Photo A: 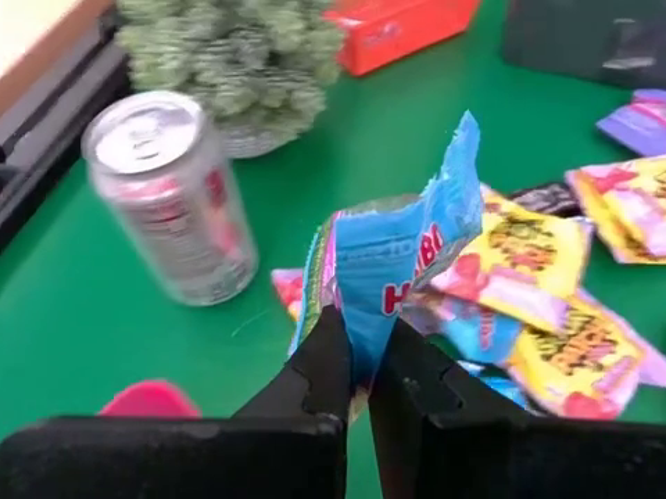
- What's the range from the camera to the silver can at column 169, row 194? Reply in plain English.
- Along the camera's viewing axis, the silver can at column 169, row 194 is 19.6 cm out.
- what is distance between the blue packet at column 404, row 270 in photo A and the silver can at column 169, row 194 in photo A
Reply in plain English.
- In the real scene, the blue packet at column 404, row 270 in photo A and the silver can at column 169, row 194 in photo A are separated by 14.5 cm, point to point.
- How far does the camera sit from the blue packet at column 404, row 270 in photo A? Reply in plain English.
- From the lens, the blue packet at column 404, row 270 in photo A is about 8.2 cm away.
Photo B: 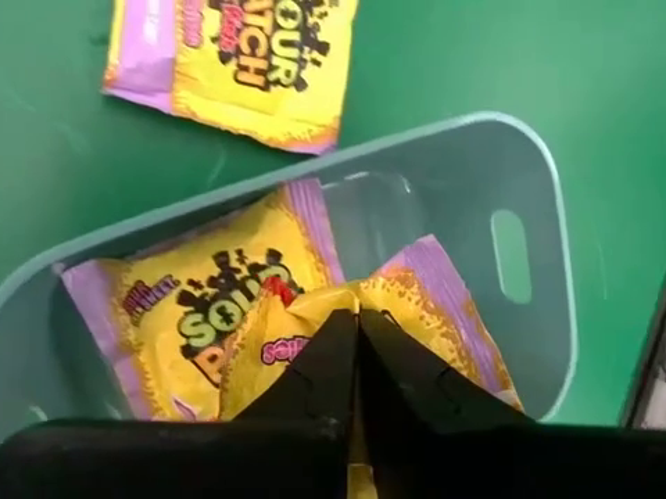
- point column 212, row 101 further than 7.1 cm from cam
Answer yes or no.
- Yes.
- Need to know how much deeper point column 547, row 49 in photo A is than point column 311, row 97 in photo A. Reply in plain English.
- Compared with point column 311, row 97 in photo A, point column 547, row 49 in photo A is farther from the lens by 10.4 cm.
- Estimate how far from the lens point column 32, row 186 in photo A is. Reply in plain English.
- The distance between the lens and point column 32, row 186 in photo A is 33.2 cm.
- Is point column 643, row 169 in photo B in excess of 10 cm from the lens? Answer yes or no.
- Yes.
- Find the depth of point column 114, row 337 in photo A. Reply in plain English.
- Relative to the camera, point column 114, row 337 in photo A sits at a depth of 27.6 cm.
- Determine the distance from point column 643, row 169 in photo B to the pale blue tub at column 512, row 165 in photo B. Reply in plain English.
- A string stretched from point column 643, row 169 in photo B to the pale blue tub at column 512, row 165 in photo B would measure 15.7 cm.
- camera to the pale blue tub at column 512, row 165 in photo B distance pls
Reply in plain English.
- The distance between the lens and the pale blue tub at column 512, row 165 in photo B is 14.5 cm.
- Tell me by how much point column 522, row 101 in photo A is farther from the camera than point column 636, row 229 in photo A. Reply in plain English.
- How much farther point column 522, row 101 in photo A is than point column 636, row 229 in photo A from the camera: 9.5 cm.
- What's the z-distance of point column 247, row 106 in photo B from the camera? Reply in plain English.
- The depth at point column 247, row 106 in photo B is 14.6 cm.
